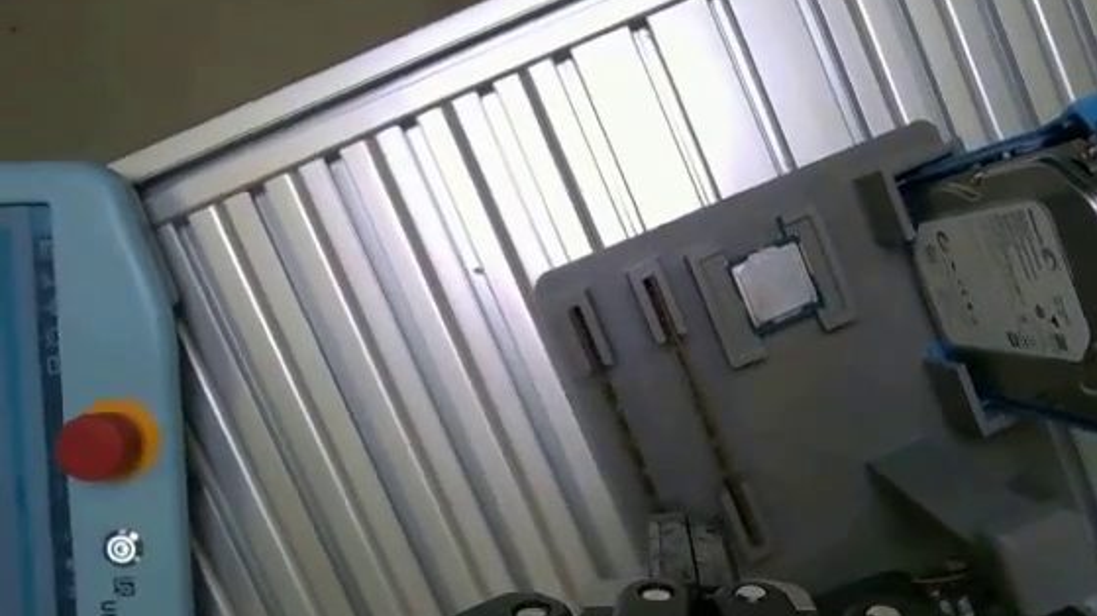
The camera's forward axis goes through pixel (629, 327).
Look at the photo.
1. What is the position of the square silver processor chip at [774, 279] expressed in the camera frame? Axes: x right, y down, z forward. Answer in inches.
(2.6, -0.9, 14.1)
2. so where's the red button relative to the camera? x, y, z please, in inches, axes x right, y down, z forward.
(-8.9, 2.0, 12.8)
